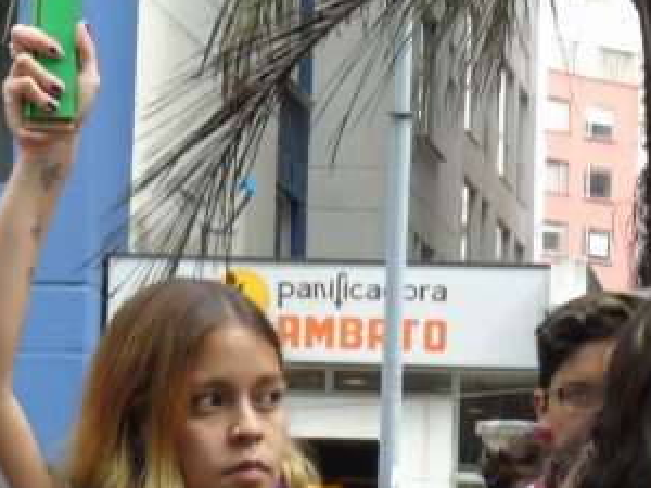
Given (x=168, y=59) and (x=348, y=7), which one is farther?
(x=168, y=59)

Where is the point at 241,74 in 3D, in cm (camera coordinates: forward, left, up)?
(714, 24, 49)

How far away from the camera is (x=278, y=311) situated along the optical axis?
23505 mm

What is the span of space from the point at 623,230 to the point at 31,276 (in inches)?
163

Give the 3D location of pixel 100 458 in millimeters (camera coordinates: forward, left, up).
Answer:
(3866, 352, -337)

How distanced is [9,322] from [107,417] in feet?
1.88

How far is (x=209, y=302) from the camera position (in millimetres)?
3959

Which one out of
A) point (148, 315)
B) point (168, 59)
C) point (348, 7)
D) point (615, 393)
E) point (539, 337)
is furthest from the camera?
point (168, 59)

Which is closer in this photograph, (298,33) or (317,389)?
(298,33)

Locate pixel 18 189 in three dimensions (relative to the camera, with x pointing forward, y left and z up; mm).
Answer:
(3412, 425, 75)

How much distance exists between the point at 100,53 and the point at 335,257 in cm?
809

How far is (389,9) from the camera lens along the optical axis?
7028 mm

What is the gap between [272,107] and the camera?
7.25 meters

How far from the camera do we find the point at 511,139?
143 ft

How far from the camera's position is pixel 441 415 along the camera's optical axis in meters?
24.2

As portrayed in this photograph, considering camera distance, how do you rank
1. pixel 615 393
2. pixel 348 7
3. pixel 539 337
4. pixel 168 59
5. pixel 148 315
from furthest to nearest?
pixel 168 59 → pixel 348 7 → pixel 539 337 → pixel 148 315 → pixel 615 393

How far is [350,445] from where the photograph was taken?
2610 cm

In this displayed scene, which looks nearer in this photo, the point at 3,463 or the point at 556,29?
the point at 3,463

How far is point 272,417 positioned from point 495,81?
3.81 metres

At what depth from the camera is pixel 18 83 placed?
134 inches

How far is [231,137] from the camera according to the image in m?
7.03

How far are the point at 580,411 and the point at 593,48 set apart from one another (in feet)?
247

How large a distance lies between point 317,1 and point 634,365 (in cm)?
437
